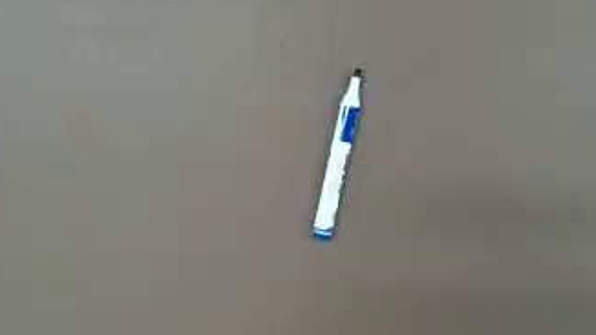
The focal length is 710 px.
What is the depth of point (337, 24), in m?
0.551
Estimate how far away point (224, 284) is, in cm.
57.3
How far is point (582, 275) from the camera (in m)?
0.579
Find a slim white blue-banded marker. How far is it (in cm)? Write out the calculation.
Pixel: (349, 106)
Edges: (321, 239), (358, 69)
Apparent size = √((358 − 321)² + (239 − 69)²) = 174 px
Physical size ≈ 13.7 cm
Depth = focal length × physical size / apparent size = 710 × 13.7 / 174 = 55.9 cm
